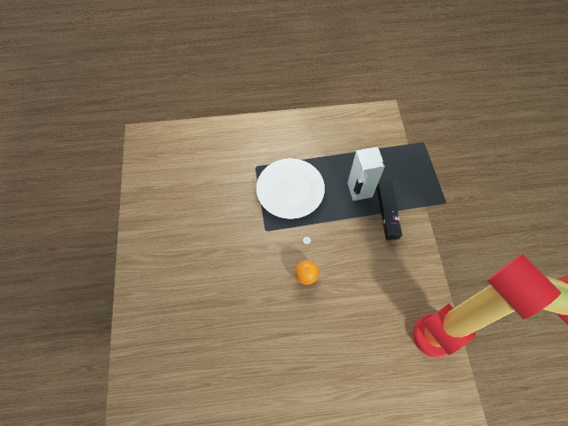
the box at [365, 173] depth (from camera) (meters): 1.2
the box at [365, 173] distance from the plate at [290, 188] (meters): 0.3
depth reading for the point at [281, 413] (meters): 1.1
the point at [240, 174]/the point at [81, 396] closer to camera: point at [240, 174]
